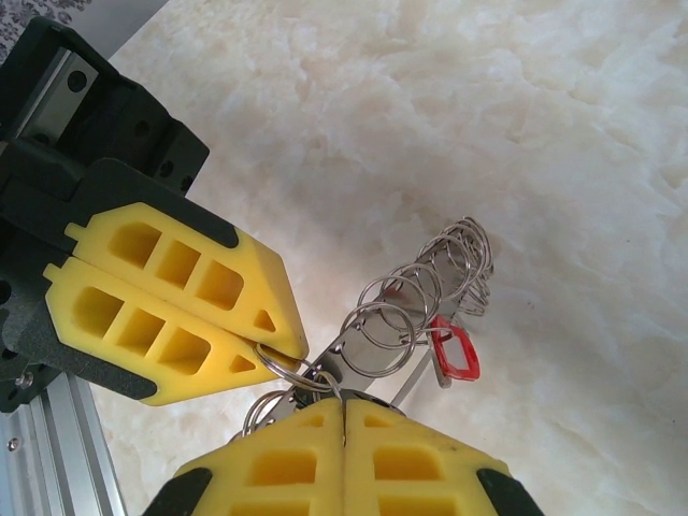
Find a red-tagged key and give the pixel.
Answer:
(457, 357)

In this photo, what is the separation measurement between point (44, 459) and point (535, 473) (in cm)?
34.8

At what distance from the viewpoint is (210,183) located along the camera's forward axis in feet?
1.196

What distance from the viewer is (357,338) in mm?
127

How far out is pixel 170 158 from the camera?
15.1cm

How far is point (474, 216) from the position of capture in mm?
257

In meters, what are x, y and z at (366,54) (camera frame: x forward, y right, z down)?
(0.348, 0.018, -0.172)

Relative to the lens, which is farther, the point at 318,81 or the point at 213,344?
the point at 318,81

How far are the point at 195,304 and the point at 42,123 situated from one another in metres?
0.068

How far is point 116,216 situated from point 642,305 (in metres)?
0.228

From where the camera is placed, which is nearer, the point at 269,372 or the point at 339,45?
the point at 269,372

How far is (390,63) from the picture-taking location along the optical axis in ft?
1.092

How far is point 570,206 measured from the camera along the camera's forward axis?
0.237m

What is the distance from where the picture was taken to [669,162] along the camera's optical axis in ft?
0.737

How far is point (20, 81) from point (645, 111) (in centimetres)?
29.1

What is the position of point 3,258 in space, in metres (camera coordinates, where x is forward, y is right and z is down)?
(0.105, -0.085, -0.001)

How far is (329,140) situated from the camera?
1.075ft

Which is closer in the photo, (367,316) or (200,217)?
(200,217)
